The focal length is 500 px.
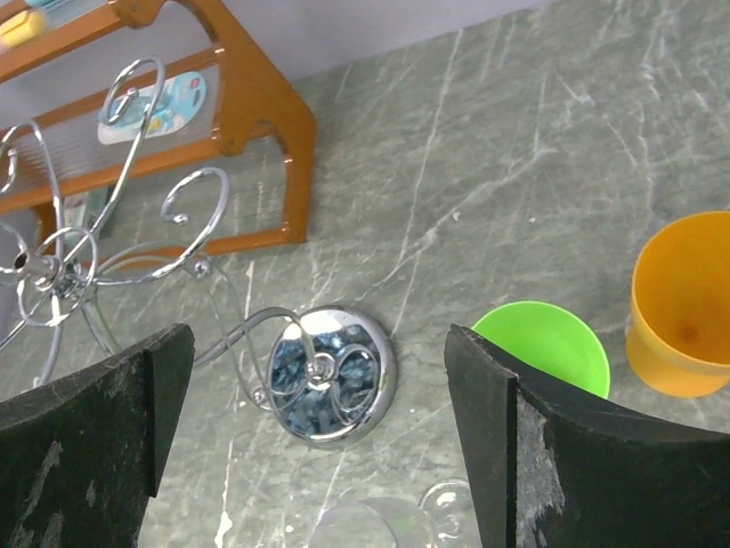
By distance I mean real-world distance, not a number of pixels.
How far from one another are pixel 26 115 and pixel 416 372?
25.92 inches

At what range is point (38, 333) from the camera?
753 mm

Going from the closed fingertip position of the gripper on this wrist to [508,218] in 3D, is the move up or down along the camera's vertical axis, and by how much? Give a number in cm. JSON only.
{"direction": "up", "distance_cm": 7.3}

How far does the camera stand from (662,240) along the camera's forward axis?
0.29 metres

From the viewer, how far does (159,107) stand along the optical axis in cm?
54.4

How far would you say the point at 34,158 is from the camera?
634 mm

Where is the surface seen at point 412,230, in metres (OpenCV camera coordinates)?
(0.050, -0.048, 0.543)

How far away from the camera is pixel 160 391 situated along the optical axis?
117 mm

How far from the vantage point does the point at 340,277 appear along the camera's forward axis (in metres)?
0.56

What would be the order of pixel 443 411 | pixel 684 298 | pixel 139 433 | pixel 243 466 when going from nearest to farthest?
pixel 139 433 → pixel 684 298 → pixel 443 411 → pixel 243 466

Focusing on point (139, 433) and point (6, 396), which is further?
point (6, 396)

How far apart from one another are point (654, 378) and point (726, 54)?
313 millimetres

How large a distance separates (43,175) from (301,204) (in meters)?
0.34

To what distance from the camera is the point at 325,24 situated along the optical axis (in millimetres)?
614

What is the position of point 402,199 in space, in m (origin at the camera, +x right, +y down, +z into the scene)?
(0.040, -0.084, 0.561)

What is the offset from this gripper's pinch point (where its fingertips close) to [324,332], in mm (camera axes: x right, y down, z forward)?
(-29, 44, 373)

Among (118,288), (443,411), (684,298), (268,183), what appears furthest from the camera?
(118,288)

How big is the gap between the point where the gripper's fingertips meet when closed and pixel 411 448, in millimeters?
354

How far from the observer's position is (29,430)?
0.223ft

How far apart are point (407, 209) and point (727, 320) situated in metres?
0.31

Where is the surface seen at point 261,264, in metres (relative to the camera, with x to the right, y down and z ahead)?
(-0.130, -0.012, 0.614)

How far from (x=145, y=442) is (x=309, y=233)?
0.50 meters

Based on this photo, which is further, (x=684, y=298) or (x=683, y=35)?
(x=683, y=35)

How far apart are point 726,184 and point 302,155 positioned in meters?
0.43

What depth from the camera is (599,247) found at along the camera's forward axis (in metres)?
0.46

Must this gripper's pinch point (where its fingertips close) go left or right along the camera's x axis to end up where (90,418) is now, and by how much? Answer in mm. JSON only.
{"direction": "left", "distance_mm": 34}

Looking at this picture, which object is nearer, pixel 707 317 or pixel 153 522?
pixel 707 317
